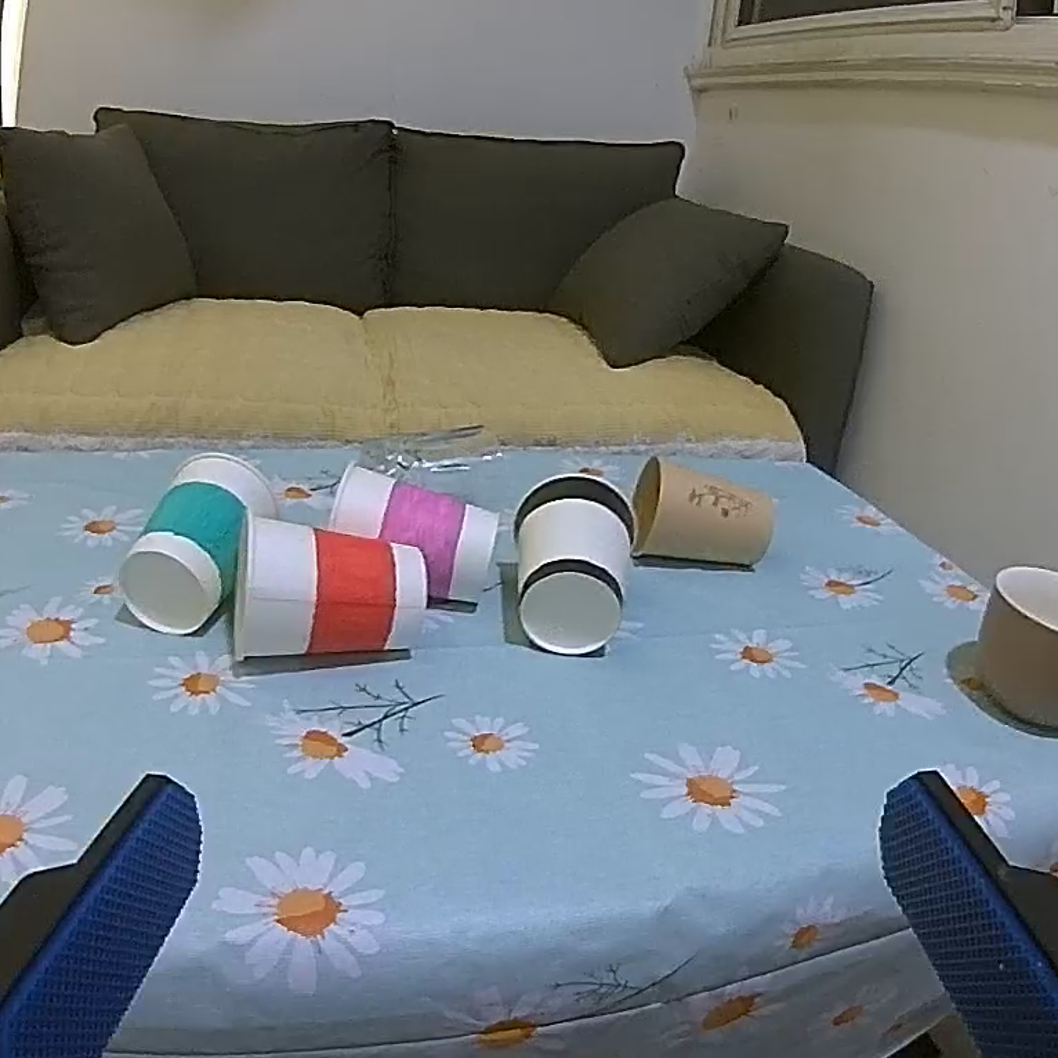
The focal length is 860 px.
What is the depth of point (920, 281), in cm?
103.6
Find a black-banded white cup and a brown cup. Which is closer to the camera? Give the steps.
Black-banded white cup: at (573, 562), depth ≈ 44.0 cm
Brown cup: at (702, 514), depth ≈ 55.4 cm
Comparison: 44.0 < 55.4
Closer to the camera: black-banded white cup
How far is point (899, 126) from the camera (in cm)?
103.9
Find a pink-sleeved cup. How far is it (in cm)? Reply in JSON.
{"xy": [419, 521], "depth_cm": 46.4}
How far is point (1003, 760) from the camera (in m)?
0.401
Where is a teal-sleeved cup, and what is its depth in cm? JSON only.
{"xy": [191, 549], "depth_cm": 40.8}
